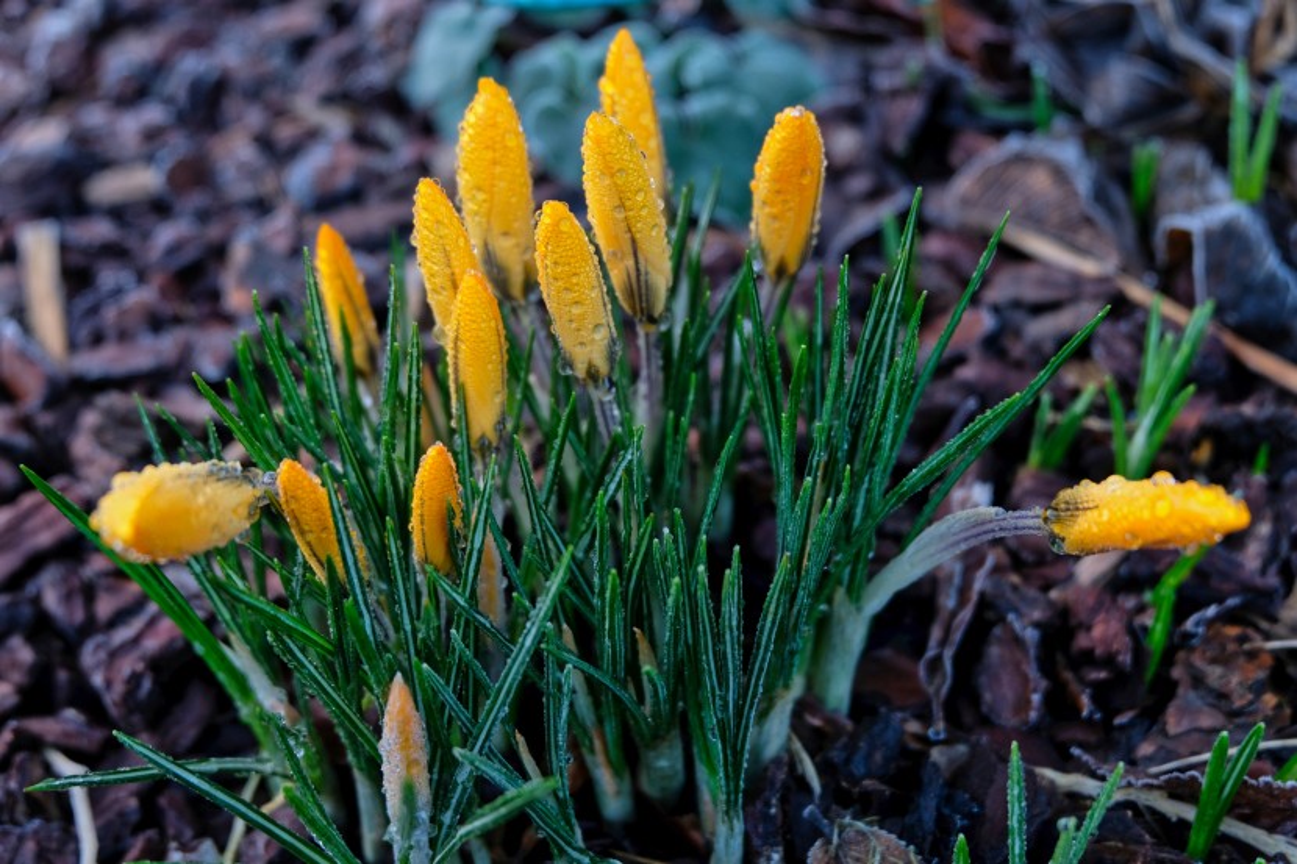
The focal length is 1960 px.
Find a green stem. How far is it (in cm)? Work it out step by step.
Location: (899, 578)
Opposite edges: (811, 672), (1036, 510)
Size in the image = sqrt((1036 - 811)^2 + (672 - 510)^2) = 277 px
Real size: about 4.6 cm
Depth = focal length * real size / size in the image = 1960 * 4.6 / 277 = 32.5 cm
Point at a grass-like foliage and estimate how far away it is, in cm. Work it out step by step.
Location: (1155, 391)
Opposite edges: (1121, 474), (1208, 300)
Size in the image = sqrt((1208 - 1121)^2 + (474 - 300)^2) = 195 px
Real size: about 3.7 cm
Depth = focal length * real size / size in the image = 1960 * 3.7 / 195 = 37.2 cm
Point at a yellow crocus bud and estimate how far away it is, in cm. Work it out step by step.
Location: (497, 189)
Opposite edges: (483, 78), (510, 299)
Size in the image = sqrt((510 - 483)^2 + (299 - 78)^2) = 223 px
Real size: about 3.5 cm
Depth = focal length * real size / size in the image = 1960 * 3.5 / 223 = 30.8 cm
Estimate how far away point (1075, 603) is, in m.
0.363
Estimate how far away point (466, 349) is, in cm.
29.5
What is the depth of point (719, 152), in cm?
50.6
